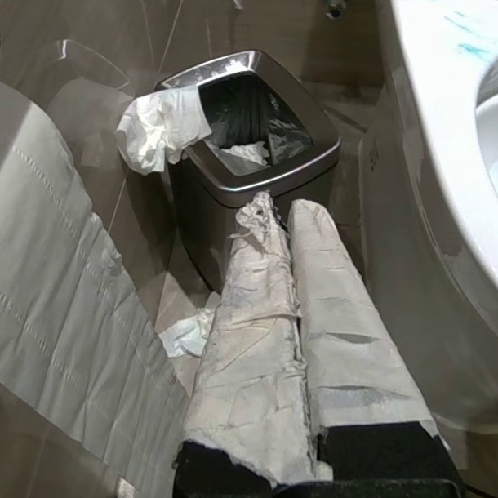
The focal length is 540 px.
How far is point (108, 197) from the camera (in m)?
0.57
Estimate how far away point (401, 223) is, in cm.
75.0
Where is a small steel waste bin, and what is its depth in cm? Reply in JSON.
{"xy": [268, 118], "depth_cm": 73.3}
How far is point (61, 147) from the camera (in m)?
0.23
